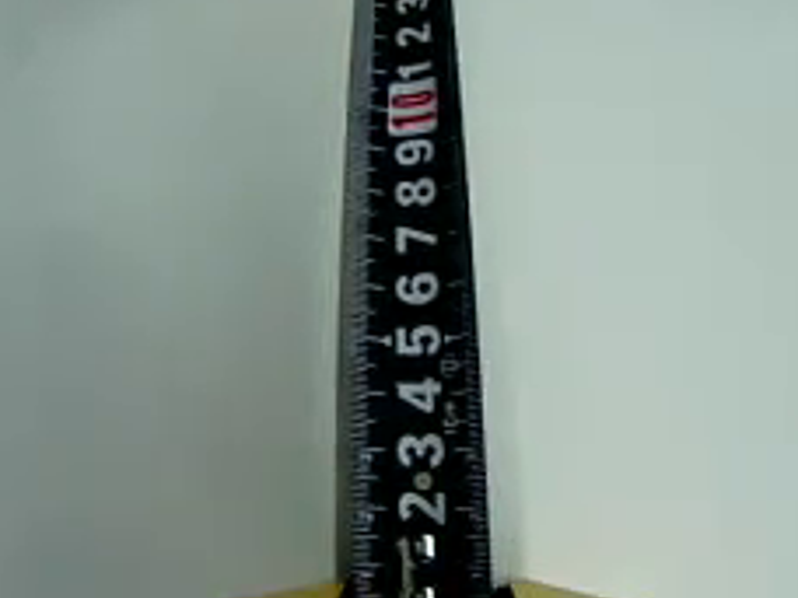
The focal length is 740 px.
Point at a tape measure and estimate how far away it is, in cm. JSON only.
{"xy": [418, 508], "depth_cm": 11.5}
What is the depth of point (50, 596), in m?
0.126
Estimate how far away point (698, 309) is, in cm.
14.8
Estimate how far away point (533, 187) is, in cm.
15.9
